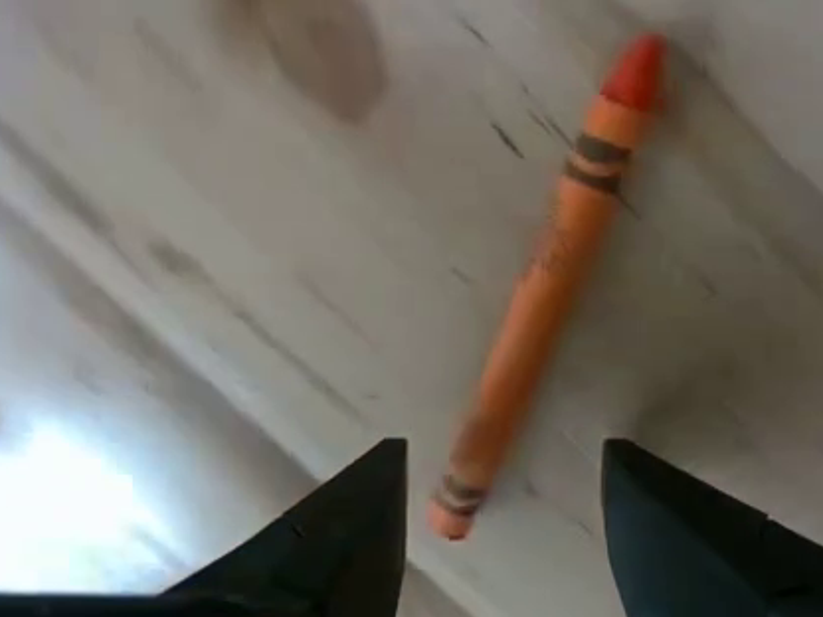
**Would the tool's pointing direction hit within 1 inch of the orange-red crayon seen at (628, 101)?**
no

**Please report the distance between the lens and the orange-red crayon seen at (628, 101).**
3.5 inches

